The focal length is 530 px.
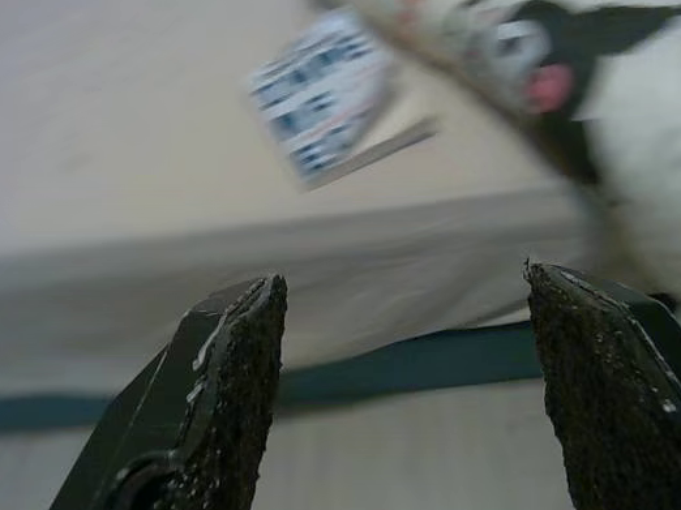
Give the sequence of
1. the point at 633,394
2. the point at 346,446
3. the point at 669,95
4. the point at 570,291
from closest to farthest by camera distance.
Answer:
the point at 633,394
the point at 570,291
the point at 669,95
the point at 346,446

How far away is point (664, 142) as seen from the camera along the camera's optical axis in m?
0.374

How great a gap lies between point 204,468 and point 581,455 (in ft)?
0.186

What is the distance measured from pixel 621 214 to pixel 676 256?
2.04 inches

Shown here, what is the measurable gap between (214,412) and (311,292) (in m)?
0.493

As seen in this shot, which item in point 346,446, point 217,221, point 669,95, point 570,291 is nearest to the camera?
point 570,291

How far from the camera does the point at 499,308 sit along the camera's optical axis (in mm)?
586

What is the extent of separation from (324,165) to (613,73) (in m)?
0.256

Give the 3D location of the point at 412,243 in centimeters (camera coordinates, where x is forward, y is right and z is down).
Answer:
(50.6, 6.9, -1.1)

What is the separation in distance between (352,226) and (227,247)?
12.2 cm

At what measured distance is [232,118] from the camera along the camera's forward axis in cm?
58.2

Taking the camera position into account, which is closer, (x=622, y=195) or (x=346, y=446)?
(x=622, y=195)

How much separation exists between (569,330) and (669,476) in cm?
2.9

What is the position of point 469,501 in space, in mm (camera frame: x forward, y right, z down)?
(767, 185, 355)

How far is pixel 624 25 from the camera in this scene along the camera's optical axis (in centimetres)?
40.8

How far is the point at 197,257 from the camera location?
51.9cm

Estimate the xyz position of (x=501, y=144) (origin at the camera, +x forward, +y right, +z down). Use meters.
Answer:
(0.502, 0.154, -0.107)

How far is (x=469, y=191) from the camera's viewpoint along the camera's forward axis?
1.579ft

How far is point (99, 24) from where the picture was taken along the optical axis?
797 mm

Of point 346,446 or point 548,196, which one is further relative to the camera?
point 346,446

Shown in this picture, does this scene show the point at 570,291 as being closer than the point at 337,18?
Yes

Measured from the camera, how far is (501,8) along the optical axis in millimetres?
462

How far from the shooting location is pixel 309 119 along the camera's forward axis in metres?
0.542
